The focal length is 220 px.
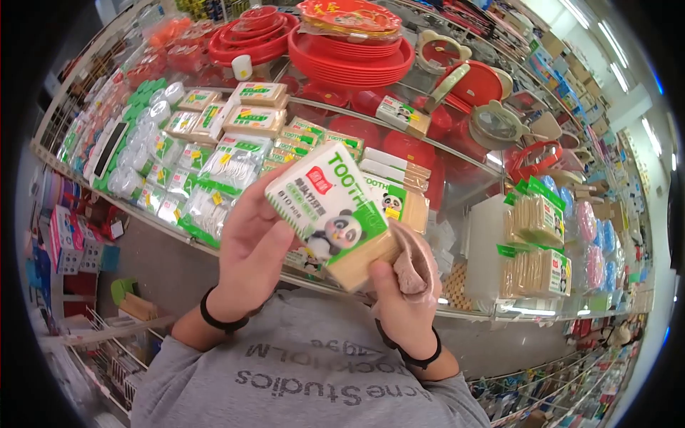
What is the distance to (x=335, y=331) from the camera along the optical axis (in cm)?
32.9

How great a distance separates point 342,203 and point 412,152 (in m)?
0.67

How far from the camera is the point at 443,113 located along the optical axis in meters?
0.82

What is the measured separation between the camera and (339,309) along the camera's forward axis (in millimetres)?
382

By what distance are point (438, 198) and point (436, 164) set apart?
12.9 centimetres

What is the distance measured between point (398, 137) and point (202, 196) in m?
0.64

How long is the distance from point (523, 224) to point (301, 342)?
0.41 metres

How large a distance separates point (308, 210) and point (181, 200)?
0.36m

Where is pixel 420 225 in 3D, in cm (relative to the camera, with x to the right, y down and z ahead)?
(11.2, 1.0, 34.1)

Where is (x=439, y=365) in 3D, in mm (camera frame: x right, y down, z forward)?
(154, 254, 295)

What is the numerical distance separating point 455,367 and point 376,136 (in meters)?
0.74

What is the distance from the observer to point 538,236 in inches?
10.72

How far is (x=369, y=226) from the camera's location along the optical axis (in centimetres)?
17.9

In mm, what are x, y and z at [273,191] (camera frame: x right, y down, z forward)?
(-54, -20, 148)

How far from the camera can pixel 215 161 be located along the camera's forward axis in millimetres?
364

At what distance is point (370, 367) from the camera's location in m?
0.25

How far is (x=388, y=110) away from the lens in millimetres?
475

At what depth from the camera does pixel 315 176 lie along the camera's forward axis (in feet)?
0.49
